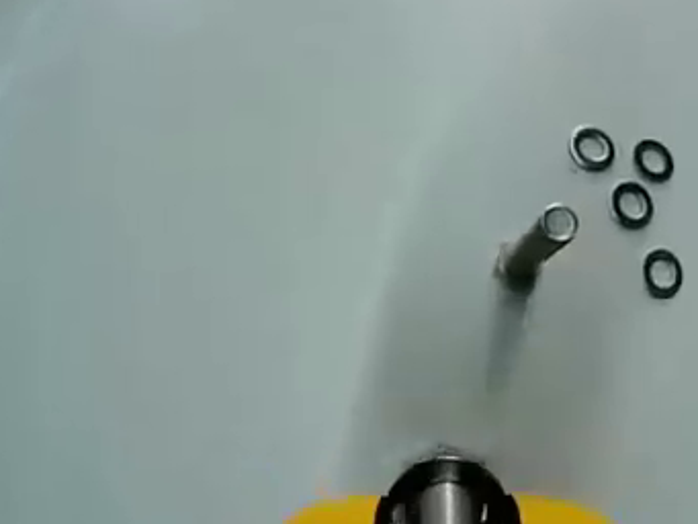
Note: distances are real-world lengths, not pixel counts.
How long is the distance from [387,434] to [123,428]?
0.409 feet

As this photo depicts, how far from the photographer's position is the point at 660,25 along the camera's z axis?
153 millimetres

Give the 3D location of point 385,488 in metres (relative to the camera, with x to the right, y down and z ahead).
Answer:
(0.011, 0.083, 0.145)

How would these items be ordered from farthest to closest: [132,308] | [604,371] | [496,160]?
1. [132,308]
2. [496,160]
3. [604,371]

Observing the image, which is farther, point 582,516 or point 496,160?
point 496,160

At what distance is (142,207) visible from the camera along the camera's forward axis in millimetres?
189

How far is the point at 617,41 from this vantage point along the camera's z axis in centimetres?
15.6

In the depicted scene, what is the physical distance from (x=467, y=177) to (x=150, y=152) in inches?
5.86

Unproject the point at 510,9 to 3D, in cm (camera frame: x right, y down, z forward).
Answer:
(6.8, -12.1, 16.9)

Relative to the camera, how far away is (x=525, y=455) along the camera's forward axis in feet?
0.448

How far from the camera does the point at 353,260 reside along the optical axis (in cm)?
16.2

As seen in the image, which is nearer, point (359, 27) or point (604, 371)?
point (604, 371)

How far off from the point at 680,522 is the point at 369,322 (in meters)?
0.156

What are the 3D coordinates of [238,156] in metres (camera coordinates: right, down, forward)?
(-0.049, -0.046, 0.181)

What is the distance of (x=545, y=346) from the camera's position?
14.2cm

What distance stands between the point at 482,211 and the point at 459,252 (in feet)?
0.059

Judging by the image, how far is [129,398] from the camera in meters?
0.174

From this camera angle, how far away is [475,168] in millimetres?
159

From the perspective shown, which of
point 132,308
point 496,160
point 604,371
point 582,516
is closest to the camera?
point 582,516

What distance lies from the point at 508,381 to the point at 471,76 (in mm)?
124

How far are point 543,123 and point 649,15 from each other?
3.95 inches

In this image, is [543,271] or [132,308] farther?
[132,308]

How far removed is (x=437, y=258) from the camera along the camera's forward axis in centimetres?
15.6
